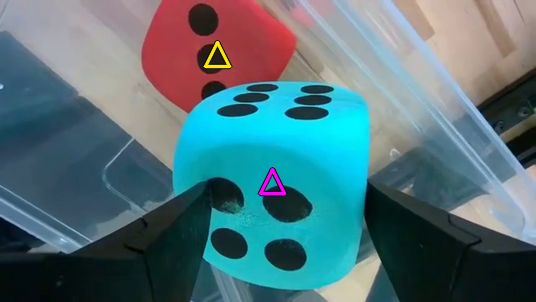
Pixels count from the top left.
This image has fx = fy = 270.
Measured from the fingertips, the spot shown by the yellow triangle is 104 mm away.
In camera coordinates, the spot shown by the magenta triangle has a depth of 99 mm.
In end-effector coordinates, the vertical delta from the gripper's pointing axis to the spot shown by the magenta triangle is 10 mm up.
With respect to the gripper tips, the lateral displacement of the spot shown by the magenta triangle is 8 mm left.
